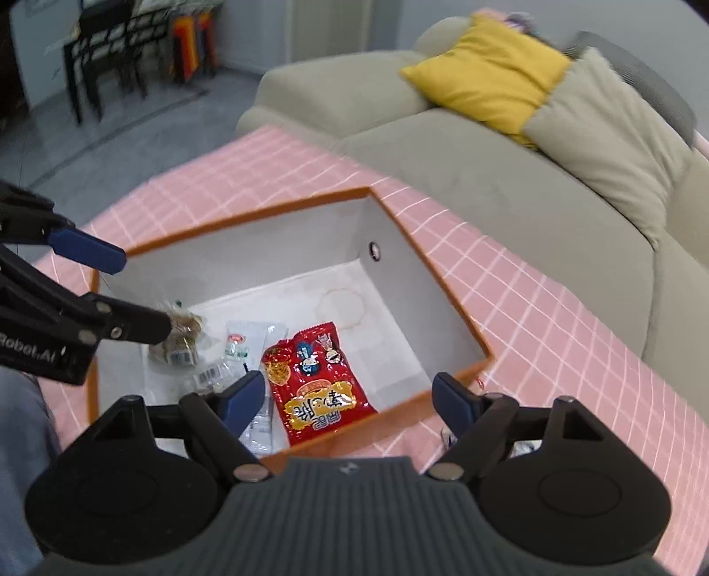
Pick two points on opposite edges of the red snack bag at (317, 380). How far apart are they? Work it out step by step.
Physical span: about 7.6 cm
Endpoints: (274, 400), (349, 366)
Span in the image = sqrt((349 - 274)^2 + (400 - 366)^2) = 82 px
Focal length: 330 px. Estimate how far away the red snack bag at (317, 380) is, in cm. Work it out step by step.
Depth = focal length * physical span / span in the image = 330 * 7.6 / 82 = 30.6 cm
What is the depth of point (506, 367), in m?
0.344
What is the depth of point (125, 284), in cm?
27.4
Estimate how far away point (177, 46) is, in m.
1.575
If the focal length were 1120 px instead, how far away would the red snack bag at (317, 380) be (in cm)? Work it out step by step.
Depth = focal length * physical span / span in the image = 1120 * 7.6 / 82 = 103.8 cm
